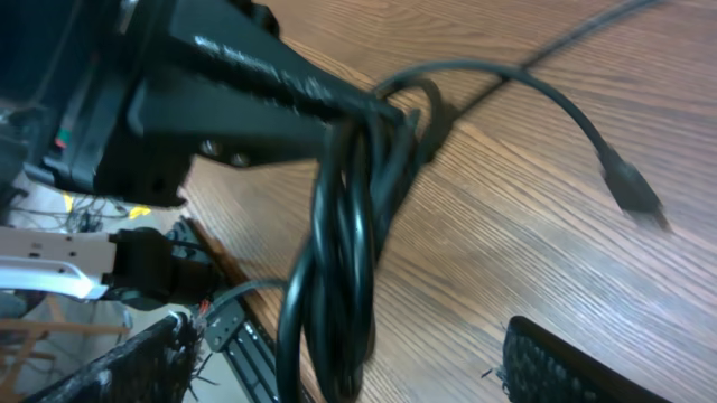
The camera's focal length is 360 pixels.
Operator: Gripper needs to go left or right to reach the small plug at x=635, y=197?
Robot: right
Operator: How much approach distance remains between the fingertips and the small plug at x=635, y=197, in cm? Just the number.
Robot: 23.6
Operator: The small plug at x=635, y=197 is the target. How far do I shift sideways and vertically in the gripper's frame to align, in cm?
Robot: 26.0 right, 6.7 down
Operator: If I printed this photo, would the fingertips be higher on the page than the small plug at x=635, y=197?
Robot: no
